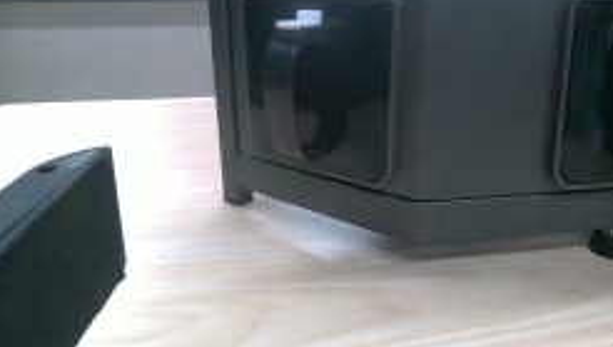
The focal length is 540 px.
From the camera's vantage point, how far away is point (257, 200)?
10.82 inches

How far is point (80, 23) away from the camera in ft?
4.832

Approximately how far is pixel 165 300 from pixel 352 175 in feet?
0.268

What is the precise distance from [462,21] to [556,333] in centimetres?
10.6

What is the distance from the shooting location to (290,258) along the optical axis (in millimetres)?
221

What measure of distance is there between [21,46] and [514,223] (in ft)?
5.157

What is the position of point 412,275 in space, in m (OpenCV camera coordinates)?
(0.041, 0.039, 0.209)

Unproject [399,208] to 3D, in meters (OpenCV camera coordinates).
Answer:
(0.035, 0.013, 0.204)

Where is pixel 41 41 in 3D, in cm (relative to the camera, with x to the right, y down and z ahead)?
(-72.9, -36.5, 147.5)

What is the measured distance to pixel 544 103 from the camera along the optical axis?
0.195m

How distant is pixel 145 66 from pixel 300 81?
1.454 meters

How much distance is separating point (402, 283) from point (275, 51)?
9.7cm

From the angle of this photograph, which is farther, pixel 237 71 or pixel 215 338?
pixel 237 71

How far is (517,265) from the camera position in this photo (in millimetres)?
217

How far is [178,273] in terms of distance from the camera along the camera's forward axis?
0.689ft

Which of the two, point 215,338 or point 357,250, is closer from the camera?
point 215,338

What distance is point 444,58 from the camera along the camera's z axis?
180mm

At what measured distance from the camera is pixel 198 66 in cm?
156.0

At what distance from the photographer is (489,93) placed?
0.189 meters

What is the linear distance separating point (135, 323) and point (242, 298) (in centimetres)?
3.6
